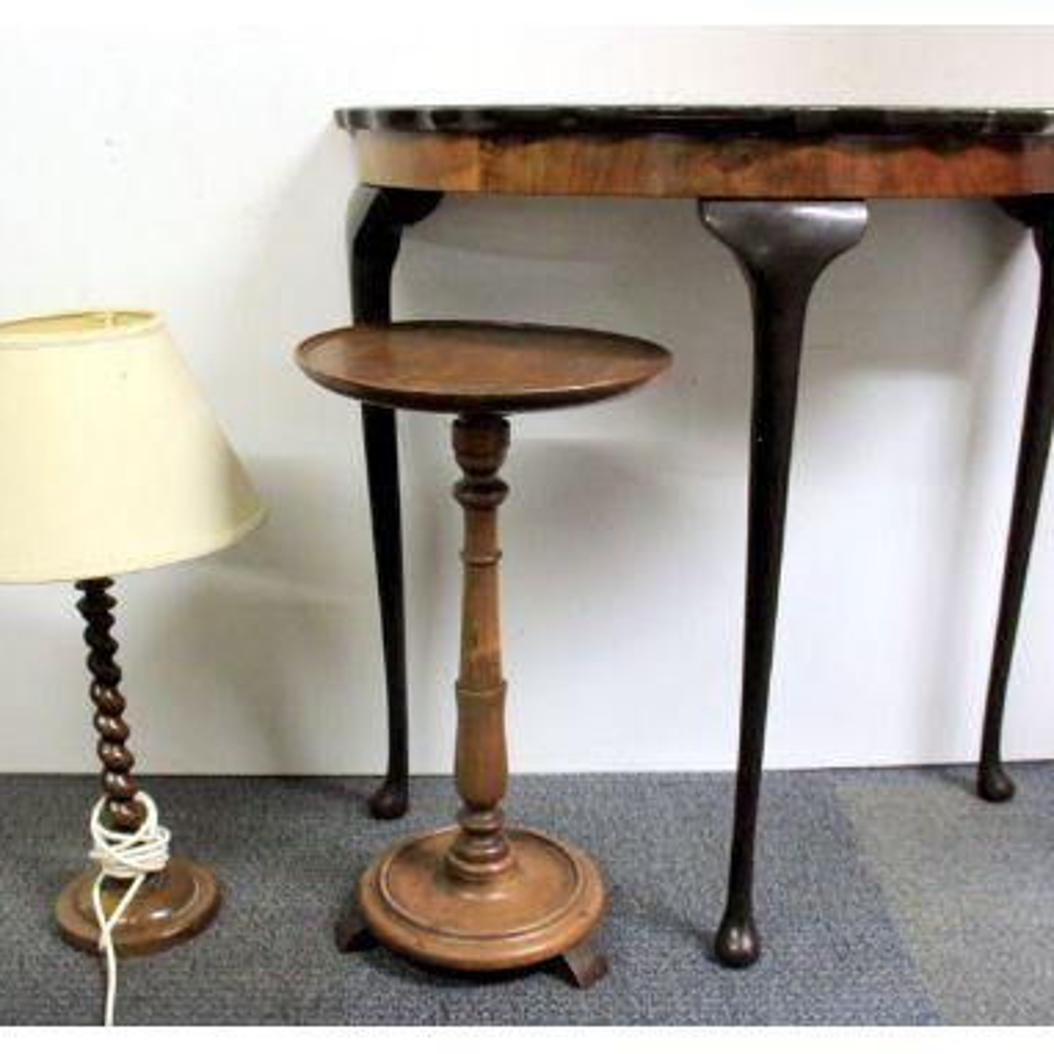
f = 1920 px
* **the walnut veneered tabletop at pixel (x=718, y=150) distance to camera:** 1792 mm
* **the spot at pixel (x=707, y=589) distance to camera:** 2391 mm
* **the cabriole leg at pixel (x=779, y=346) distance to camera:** 1841 mm
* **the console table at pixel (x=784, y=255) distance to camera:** 1809 mm
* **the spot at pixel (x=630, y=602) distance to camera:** 2395 mm
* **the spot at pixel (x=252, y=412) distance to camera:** 2302 mm
